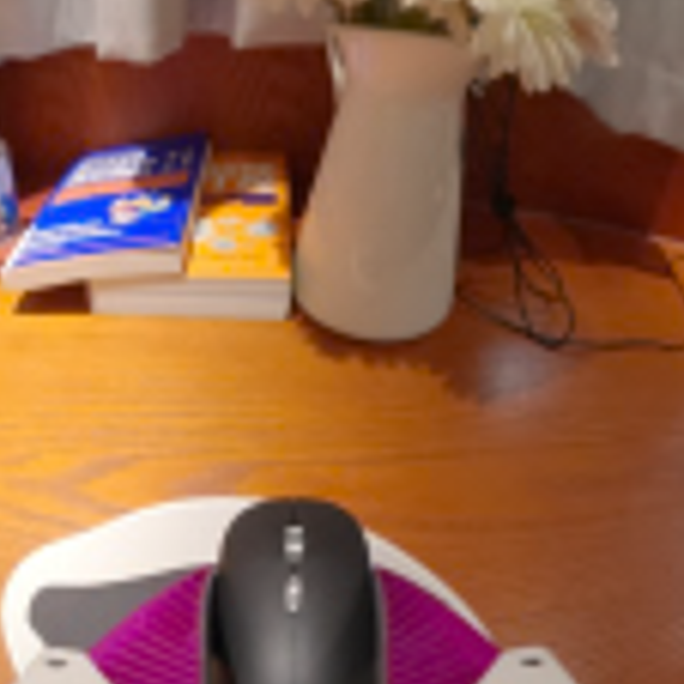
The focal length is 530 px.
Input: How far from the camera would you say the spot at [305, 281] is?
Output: 38.6 cm
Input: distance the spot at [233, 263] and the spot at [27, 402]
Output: 17.7 cm
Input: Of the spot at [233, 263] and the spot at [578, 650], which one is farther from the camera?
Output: the spot at [233, 263]
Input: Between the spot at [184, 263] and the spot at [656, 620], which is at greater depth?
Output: the spot at [184, 263]
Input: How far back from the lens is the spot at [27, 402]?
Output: 30.6 cm
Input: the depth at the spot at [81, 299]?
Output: 38.5 cm
